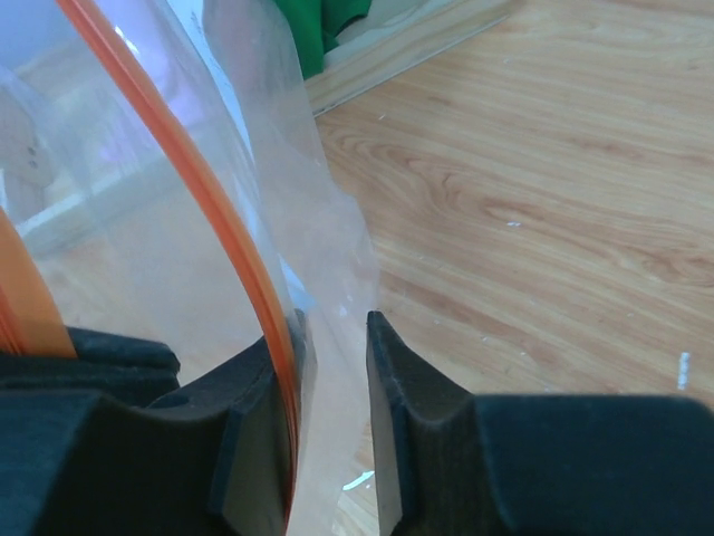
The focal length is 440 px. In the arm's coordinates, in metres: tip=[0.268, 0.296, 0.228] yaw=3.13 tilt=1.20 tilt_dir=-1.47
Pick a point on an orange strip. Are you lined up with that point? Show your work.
Orange strip: pixel (34, 329)
Going straight down, the gripper lands at: (420, 372)
Gap right in the image ≈ -0.045 m
Gap up in the image ≈ -0.013 m (measured parallel to the ground, though from here the point appears above the landing spot)
Image right, in the arm's axes = (cos(yaw), sin(yaw)) = (cos(3.13), sin(3.13)) = (-1.000, 0.012)
Image up, in the arm's axes = (-sin(yaw), cos(yaw)) = (-0.012, -1.000)
Move = gap right × image right + gap up × image up = -0.045 × (-1.000, 0.012) + (-0.013) × (-0.012, -1.000) = (0.045, 0.012) m
New position = tip + move = (0.268, 0.296) + (0.045, 0.012) = (0.313, 0.308) m
Distance to move = √(0.045² + 0.012²) = 0.047 m
Lined up (within 0.02 m)? 0.047 ≥ 0.02, so no
